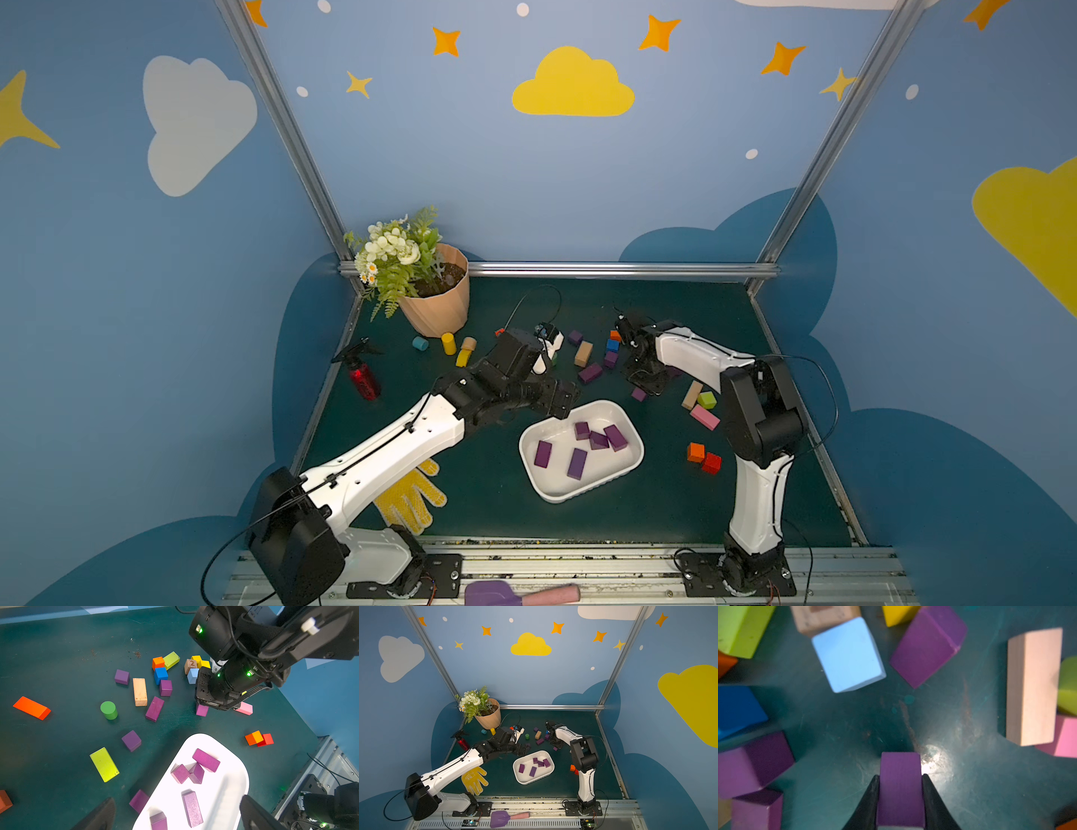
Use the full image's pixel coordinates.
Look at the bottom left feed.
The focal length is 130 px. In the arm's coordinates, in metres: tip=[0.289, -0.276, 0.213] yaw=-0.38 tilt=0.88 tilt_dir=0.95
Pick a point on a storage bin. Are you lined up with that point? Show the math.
Storage bin: pixel (202, 738)
Going straight down, the gripper lands at: (155, 788)
Gap right in the picture ≈ 0.097 m
Gap up in the picture ≈ 0.091 m
Picture right, in the arm's axes = (cos(yaw), sin(yaw)) = (cos(-0.38), sin(-0.38)) = (0.929, -0.371)
Picture up, in the arm's axes = (-sin(yaw), cos(yaw)) = (0.371, 0.929)
Move = gap right * picture right + gap up * picture up = 0.097 * (0.929, -0.371) + 0.091 * (0.371, 0.929) = (0.124, 0.049) m
Goal = tip + move = (0.289, -0.276) + (0.124, 0.049) = (0.413, -0.227) m
Distance to move = sqrt(0.124^2 + 0.049^2) = 0.133 m
Lined up (within 0.02 m)? 0.133 >= 0.02, so no
